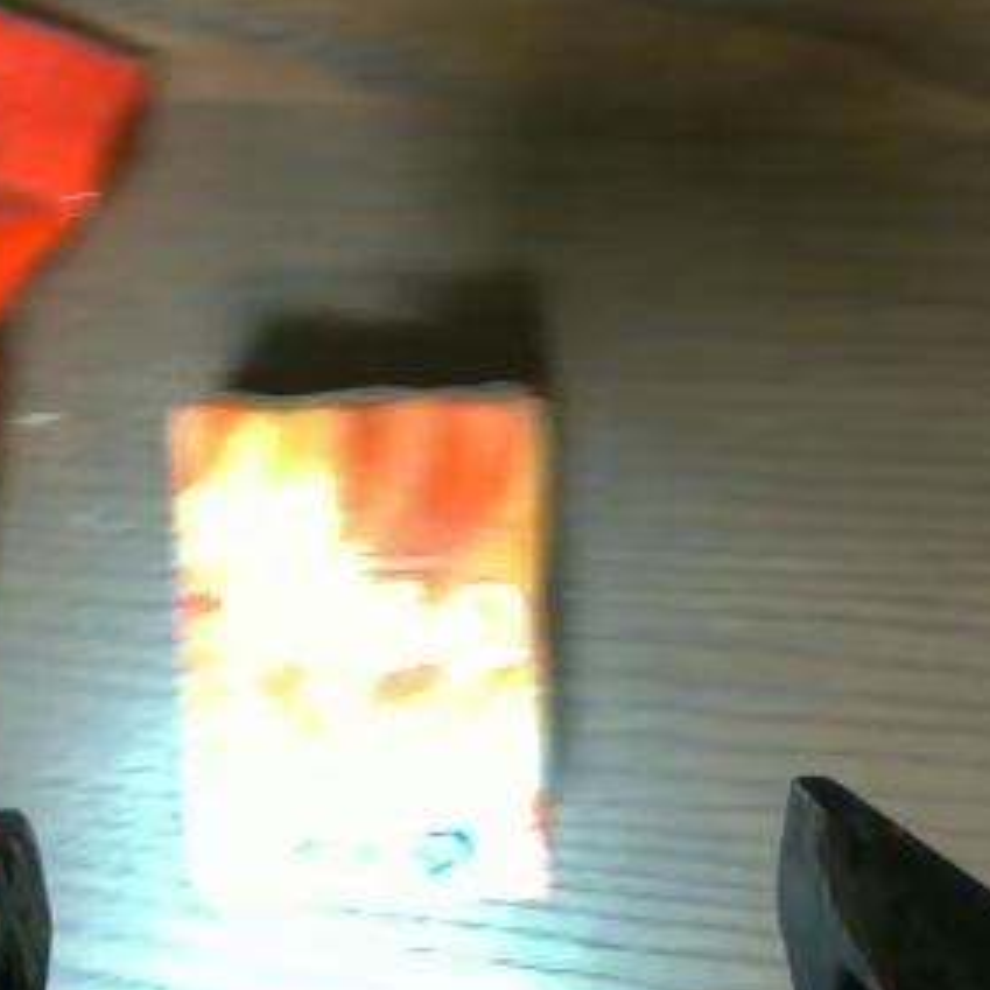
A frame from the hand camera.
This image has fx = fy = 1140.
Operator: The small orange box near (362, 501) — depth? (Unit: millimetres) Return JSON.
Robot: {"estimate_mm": 155}
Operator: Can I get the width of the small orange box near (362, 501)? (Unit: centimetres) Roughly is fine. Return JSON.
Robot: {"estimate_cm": 5}
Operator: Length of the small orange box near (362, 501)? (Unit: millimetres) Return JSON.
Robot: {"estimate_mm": 74}
